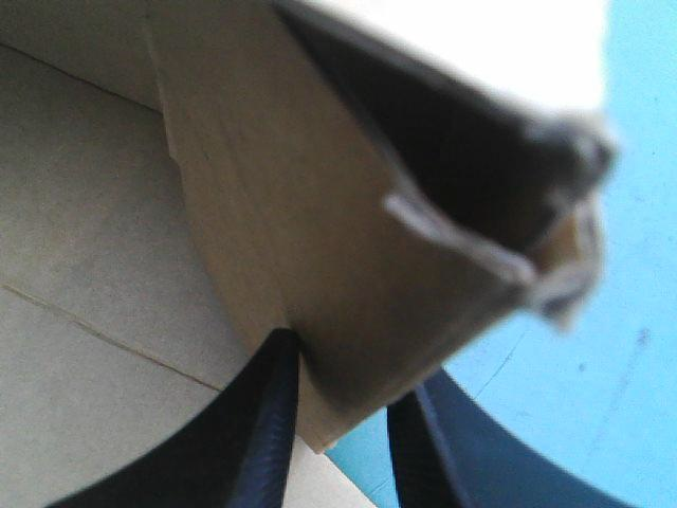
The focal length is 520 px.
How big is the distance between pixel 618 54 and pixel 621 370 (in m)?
0.190

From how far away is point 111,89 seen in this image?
0.269 m

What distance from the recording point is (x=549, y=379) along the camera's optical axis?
9.91 inches

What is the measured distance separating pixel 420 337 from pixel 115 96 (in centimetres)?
24.7

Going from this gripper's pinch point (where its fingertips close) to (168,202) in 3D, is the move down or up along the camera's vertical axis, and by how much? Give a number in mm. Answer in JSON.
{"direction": "up", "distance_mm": 45}

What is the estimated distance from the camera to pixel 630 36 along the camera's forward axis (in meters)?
0.327

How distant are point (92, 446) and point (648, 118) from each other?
33.5 cm

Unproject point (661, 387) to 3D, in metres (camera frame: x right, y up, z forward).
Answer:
(0.158, -0.077, 0.256)

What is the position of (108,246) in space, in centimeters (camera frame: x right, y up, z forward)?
(-10.8, -0.8, 24.8)

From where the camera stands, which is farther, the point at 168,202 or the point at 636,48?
the point at 636,48

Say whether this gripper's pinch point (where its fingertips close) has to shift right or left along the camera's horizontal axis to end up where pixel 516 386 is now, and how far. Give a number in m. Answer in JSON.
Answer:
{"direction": "right", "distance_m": 0.084}

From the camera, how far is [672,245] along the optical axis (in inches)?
11.11

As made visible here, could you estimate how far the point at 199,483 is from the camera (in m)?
0.063

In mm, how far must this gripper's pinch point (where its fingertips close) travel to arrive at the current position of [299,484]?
130

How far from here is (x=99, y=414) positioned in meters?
0.225

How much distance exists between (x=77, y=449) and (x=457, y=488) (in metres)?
0.207

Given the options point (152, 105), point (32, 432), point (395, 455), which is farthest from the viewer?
point (152, 105)

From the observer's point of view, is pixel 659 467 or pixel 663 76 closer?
pixel 659 467

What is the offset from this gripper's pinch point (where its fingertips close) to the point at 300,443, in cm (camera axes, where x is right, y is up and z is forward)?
(-1.7, -6.2, 10.8)

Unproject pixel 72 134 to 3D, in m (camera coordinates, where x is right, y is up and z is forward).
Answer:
(-0.132, 0.047, 0.264)

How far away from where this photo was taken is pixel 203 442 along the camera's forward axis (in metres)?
0.074

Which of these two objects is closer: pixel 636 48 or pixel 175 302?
pixel 175 302

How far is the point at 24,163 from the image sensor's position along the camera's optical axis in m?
0.256

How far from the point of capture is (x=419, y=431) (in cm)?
8.4

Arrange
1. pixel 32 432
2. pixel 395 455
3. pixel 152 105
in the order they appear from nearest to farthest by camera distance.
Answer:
pixel 395 455
pixel 32 432
pixel 152 105

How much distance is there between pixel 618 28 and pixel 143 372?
0.335m

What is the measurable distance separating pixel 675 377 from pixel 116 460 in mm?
262
